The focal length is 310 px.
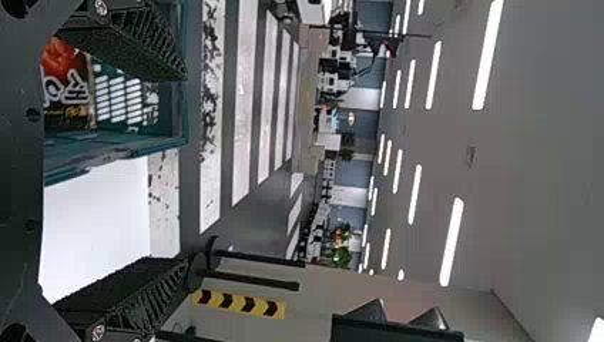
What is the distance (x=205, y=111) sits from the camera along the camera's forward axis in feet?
8.12

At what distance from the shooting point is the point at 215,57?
253.5 cm

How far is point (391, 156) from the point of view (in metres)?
9.84

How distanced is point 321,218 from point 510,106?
8.97 meters

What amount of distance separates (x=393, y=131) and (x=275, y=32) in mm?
6408

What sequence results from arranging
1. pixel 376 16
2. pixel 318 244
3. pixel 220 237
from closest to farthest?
1. pixel 220 237
2. pixel 318 244
3. pixel 376 16

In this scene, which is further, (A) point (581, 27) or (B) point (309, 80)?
(B) point (309, 80)

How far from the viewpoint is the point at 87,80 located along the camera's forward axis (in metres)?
0.43

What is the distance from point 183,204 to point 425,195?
461.1 centimetres

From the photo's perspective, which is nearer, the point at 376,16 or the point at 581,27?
the point at 581,27

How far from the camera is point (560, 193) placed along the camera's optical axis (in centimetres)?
220.8

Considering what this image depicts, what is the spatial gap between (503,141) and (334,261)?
26.012ft

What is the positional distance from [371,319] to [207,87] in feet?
6.60

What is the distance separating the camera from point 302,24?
19.439 feet

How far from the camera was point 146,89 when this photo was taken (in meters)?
0.45

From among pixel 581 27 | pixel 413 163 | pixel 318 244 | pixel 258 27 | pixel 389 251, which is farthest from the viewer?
pixel 318 244

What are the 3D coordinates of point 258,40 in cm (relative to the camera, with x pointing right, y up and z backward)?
(-50.3, 149.1, -355.9)

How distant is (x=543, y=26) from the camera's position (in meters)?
2.64

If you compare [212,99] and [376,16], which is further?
[376,16]

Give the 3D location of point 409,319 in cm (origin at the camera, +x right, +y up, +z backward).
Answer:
(86.0, -120.6, -246.0)

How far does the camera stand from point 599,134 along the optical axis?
76.34 inches

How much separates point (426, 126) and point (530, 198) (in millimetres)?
3792

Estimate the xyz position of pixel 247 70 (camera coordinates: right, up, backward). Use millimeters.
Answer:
(-590, 1064, -3311)
